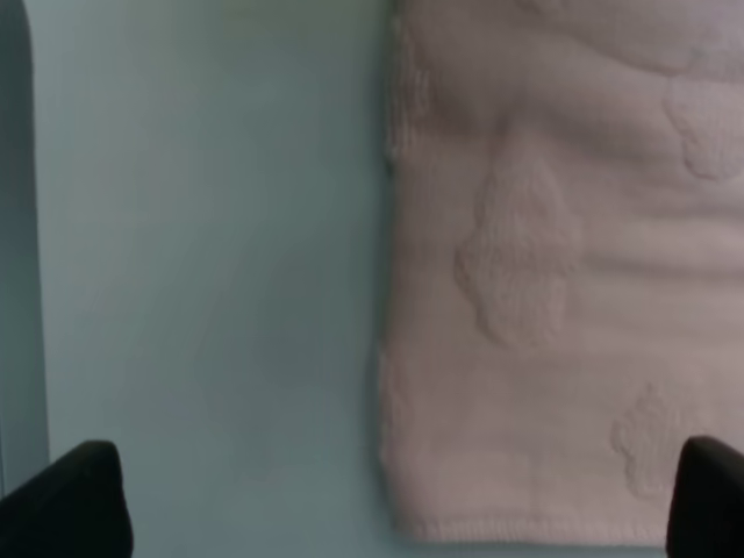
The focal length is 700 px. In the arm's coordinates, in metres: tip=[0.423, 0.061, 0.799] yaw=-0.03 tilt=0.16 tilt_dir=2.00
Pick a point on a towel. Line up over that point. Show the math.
Towel: pixel (564, 340)
Where the gripper would land: (406, 330)
Error right in the picture ≈ 0.043 m
Error up in the picture ≈ -0.003 m
Picture right, in the arm's axes = (cos(yaw), sin(yaw)) = (cos(-0.03), sin(-0.03)) = (1.000, -0.030)
Picture up, in the arm's axes = (-sin(yaw), cos(yaw)) = (0.030, 1.000)
Move = error right × picture right + error up × picture up = 0.043 × (1.000, -0.030) + (-0.003) × (0.030, 1.000) = (0.043, -0.004) m
Target = tip + move = (0.423, 0.061) + (0.043, -0.004) = (0.466, 0.057) m
Length of the move = √(0.043² + (-0.004)²) = 0.043 m
Lined up to begin with (within 0.02 m)? 0.043 ≥ 0.02, so no
